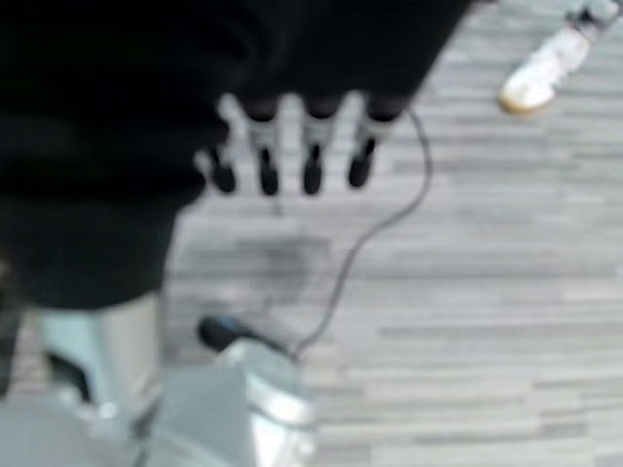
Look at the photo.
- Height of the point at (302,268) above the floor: 0.000 m
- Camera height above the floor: 0.650 m
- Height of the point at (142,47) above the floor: 0.603 m
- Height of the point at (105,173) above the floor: 0.587 m
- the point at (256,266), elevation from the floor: 0.000 m
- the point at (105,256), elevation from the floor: 0.571 m
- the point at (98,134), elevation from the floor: 0.593 m
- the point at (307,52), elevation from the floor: 0.585 m
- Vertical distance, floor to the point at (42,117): 0.597 m
